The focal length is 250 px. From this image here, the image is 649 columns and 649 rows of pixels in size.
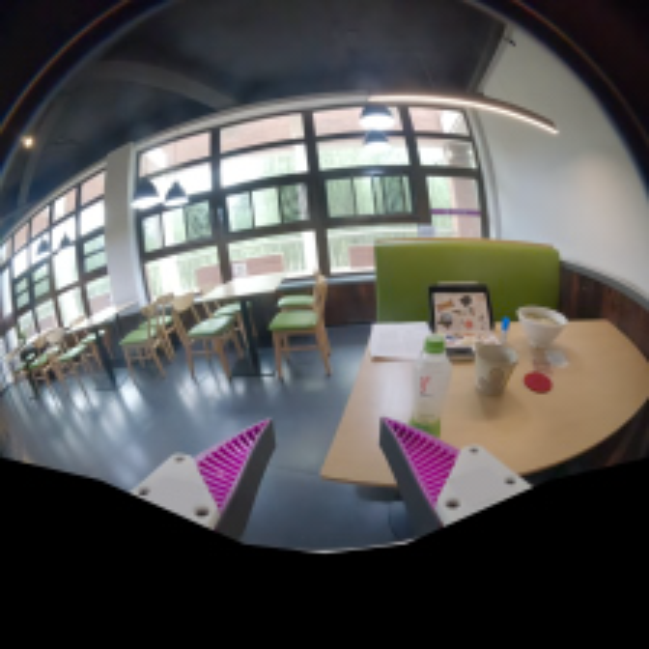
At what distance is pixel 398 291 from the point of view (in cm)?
142.0

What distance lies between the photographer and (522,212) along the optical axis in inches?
71.48

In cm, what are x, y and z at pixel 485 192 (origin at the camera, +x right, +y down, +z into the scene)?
(218.3, -177.9, 257.6)

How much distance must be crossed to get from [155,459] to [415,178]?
3.940 m

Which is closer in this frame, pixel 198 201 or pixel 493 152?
pixel 493 152

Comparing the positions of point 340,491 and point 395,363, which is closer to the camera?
point 395,363

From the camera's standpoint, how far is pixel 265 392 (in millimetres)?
2033

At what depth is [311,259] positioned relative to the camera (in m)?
3.341

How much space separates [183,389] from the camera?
208.6cm

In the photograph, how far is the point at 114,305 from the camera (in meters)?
2.608

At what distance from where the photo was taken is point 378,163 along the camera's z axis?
280.0 centimetres

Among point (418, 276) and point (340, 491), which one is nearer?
point (340, 491)

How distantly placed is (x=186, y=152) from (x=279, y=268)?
7.569 feet

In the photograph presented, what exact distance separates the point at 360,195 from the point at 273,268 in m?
1.516

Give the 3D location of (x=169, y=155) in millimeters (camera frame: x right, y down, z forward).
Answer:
(-2277, -2469, 2520)

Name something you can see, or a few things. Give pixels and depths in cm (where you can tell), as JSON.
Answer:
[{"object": "green sofa", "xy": [465, 270], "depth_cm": 128.1}, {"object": "round wooden bench", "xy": [566, 407]}, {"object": "white pot-like vessel", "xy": [540, 331], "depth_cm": 53.8}, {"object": "small cup", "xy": [491, 369], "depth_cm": 43.3}]

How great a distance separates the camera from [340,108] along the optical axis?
8.197ft

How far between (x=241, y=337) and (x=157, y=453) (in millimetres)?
1836
